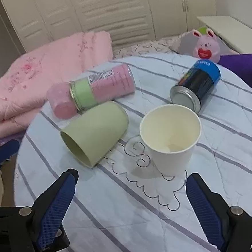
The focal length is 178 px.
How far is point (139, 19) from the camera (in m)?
1.675
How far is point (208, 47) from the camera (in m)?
0.576
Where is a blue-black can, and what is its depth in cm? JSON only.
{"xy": [196, 87], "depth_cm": 28.1}
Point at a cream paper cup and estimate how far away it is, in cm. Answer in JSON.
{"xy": [171, 140], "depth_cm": 25.5}
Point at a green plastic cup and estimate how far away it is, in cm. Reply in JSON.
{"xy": [94, 132], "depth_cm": 26.2}
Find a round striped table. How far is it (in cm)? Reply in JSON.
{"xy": [133, 220], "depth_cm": 21.9}
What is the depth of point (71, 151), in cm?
30.8
